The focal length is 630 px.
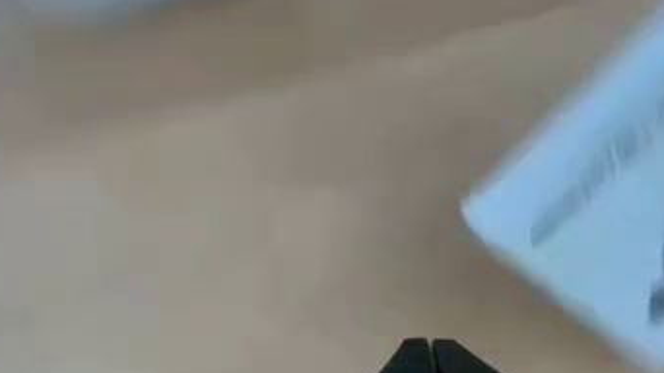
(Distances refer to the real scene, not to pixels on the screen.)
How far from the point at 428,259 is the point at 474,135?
0.060m

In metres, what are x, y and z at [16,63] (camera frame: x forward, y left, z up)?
(0.222, 0.107, 0.041)

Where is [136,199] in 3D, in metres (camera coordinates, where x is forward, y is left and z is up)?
(0.210, 0.064, -0.005)

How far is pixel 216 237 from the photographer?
0.211 meters

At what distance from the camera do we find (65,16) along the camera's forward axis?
23.4 cm

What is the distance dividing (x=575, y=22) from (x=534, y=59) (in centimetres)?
3.9

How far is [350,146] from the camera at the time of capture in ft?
0.784

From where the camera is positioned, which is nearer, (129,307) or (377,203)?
(129,307)

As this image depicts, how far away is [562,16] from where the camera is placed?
0.304 m

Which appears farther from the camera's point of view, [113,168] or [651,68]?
[113,168]

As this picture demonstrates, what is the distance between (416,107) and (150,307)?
0.128 m

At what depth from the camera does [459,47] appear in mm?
275

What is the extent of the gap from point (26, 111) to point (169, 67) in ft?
0.167

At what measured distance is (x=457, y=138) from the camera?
25.2 centimetres

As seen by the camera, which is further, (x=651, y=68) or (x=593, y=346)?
(x=593, y=346)

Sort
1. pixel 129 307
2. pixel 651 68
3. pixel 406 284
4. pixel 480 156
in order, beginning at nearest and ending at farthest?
1. pixel 651 68
2. pixel 129 307
3. pixel 406 284
4. pixel 480 156

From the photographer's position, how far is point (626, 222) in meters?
0.159

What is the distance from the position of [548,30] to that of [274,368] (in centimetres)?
20.2

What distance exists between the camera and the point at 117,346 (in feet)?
0.619

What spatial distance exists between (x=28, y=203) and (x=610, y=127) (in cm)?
17.2

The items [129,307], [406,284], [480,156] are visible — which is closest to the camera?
[129,307]

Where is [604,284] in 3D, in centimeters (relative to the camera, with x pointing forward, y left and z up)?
(16.1, -7.2, -2.6)

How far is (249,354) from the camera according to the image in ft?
0.644
